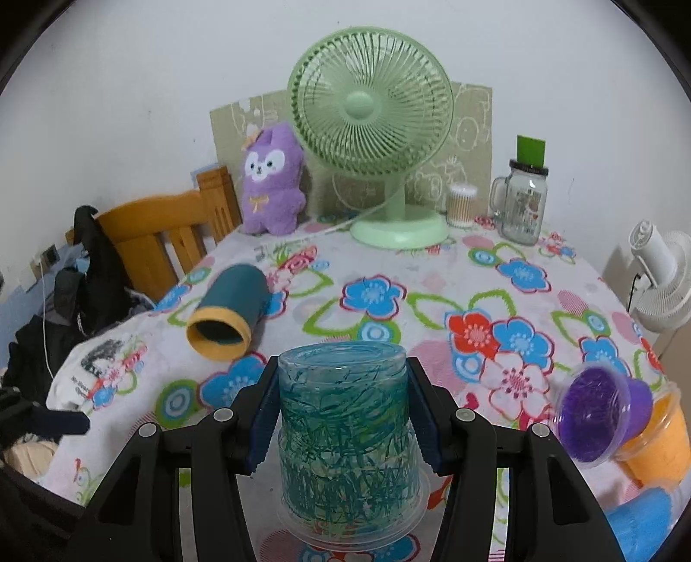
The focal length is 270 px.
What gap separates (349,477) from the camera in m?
0.080

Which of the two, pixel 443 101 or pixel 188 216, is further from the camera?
pixel 188 216

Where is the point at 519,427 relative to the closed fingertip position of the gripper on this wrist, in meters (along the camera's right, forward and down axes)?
(0.135, 0.024, 0.065)

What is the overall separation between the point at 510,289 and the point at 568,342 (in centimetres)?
10.6

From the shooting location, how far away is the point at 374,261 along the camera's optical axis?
0.373 metres

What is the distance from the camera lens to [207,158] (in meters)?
0.513

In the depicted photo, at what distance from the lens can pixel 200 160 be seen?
0.516 meters

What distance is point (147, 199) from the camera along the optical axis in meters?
0.547

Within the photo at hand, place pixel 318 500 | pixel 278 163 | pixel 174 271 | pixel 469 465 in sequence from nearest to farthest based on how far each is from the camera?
pixel 469 465 → pixel 318 500 → pixel 278 163 → pixel 174 271

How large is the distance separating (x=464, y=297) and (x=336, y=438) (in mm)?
257

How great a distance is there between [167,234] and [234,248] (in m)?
0.369

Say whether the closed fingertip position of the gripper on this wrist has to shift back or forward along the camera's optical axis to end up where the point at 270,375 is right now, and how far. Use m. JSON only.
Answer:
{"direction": "back", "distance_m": 0.031}

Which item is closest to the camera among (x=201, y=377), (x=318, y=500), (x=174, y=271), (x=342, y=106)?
(x=318, y=500)

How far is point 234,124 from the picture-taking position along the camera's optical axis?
1.511 ft

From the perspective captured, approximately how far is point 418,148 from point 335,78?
0.134 meters

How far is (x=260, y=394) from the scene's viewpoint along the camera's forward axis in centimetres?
8.6

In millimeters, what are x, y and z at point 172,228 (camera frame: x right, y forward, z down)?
(-458, 593, -181)

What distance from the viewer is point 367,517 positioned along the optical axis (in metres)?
0.076

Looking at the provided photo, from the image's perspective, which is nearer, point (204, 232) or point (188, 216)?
point (188, 216)

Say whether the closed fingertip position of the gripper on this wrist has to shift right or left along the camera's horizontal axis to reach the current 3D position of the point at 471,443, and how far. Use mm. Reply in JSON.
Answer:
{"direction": "right", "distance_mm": 34}

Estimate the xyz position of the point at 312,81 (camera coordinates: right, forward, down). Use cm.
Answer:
(-3.8, 24.6, -26.2)

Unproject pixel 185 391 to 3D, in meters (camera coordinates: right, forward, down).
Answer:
(-0.153, 0.214, 0.092)

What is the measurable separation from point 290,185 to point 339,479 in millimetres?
473

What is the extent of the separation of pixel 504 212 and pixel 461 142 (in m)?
0.170

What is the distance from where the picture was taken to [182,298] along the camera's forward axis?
348 millimetres

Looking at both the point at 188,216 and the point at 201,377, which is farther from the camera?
the point at 188,216

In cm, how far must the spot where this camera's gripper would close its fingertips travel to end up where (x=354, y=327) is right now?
13.9
